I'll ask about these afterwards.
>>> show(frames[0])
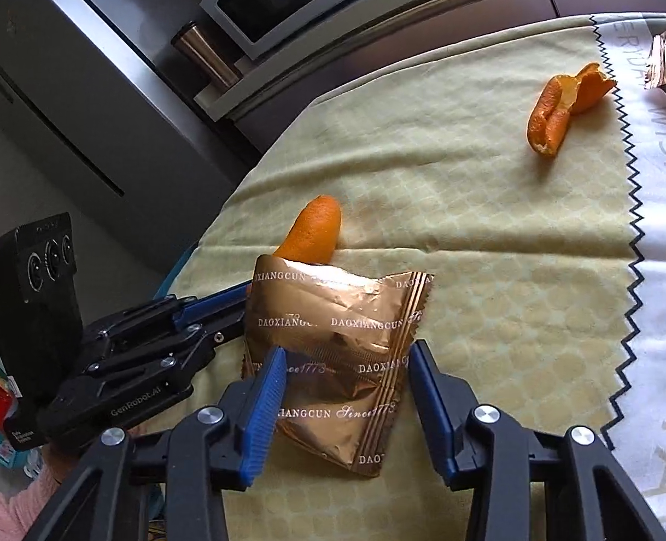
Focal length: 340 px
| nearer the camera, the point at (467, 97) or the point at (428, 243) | The point at (428, 243) |
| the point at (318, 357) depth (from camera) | 122 millimeters |
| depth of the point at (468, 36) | 407 millimeters |
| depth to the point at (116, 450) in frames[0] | 61 millimeters |
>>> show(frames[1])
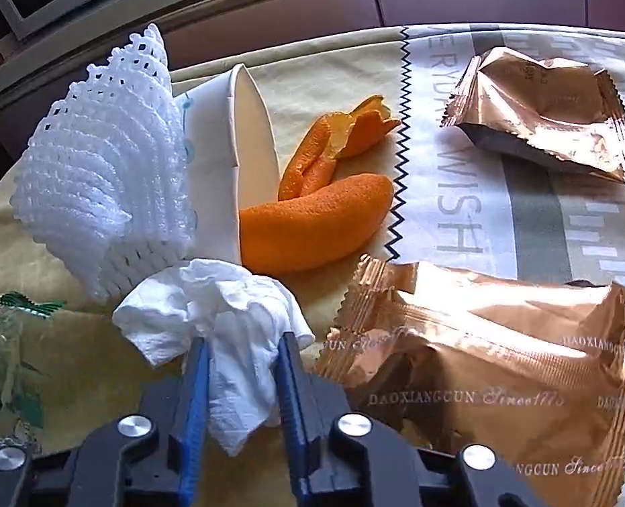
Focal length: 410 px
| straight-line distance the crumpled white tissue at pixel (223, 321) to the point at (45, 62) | 632 millimeters |
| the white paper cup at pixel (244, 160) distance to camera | 150 millimeters |
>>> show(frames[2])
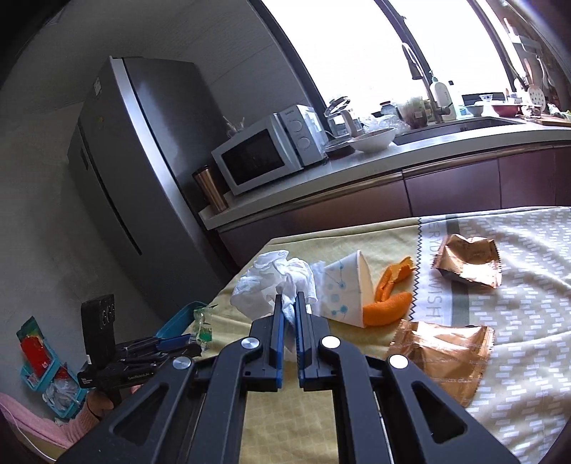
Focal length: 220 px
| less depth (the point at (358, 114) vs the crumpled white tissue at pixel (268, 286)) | The crumpled white tissue at pixel (268, 286) |
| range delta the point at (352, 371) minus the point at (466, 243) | -155 millimeters |
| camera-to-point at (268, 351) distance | 80 millimeters |
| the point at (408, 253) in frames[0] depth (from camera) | 158 millimeters |
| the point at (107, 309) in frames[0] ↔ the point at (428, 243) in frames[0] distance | 1543 millimeters |
